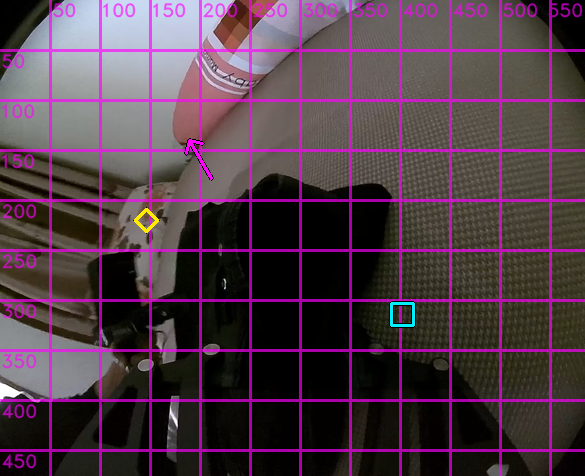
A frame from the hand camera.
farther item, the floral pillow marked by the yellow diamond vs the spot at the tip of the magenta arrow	The floral pillow marked by the yellow diamond.
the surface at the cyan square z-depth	9.3 cm.
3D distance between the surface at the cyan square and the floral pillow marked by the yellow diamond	93.9 cm.
